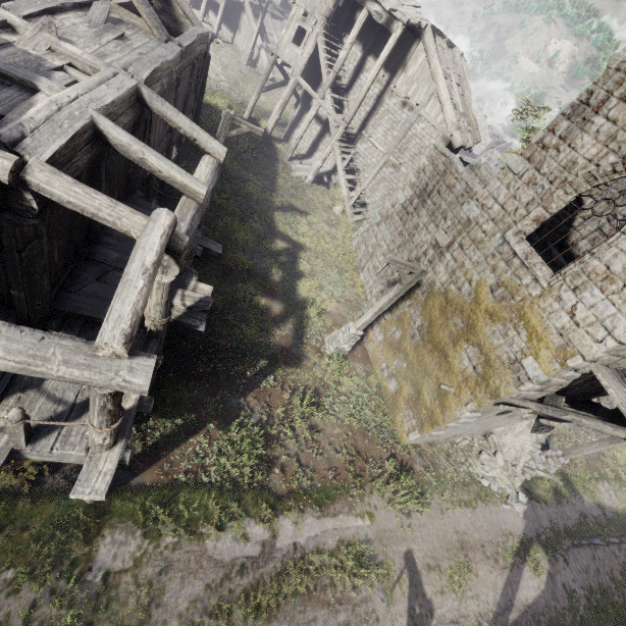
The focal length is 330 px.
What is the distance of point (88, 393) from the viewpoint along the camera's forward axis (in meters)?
6.05

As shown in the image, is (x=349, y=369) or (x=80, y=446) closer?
(x=80, y=446)

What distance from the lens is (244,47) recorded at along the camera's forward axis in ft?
98.0

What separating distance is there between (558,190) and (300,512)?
11202 mm

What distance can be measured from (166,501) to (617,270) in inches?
467

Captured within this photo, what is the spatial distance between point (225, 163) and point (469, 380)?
16.6 metres

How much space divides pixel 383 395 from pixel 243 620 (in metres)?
8.16

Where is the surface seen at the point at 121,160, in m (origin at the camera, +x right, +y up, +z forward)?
(-4.84, 3.85, 8.16)

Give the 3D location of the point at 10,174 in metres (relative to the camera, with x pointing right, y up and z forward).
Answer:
(-4.26, 1.94, 4.52)

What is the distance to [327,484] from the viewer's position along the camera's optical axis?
992cm

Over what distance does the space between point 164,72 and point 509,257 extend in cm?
1171

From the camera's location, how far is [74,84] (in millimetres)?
6766

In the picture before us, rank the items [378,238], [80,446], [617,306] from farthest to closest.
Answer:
1. [378,238]
2. [617,306]
3. [80,446]

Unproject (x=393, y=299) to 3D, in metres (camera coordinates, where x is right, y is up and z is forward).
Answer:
(2.77, 0.47, 11.37)

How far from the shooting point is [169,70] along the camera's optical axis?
10.1 metres

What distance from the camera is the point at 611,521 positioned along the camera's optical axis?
14.4m

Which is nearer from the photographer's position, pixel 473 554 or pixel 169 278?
pixel 169 278

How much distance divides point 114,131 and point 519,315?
10760mm

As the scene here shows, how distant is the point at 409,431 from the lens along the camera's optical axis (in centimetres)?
1187

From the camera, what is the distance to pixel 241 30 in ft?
96.8

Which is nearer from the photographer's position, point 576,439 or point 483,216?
point 483,216

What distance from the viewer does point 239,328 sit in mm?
12233

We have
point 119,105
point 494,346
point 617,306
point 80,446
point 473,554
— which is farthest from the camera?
point 473,554
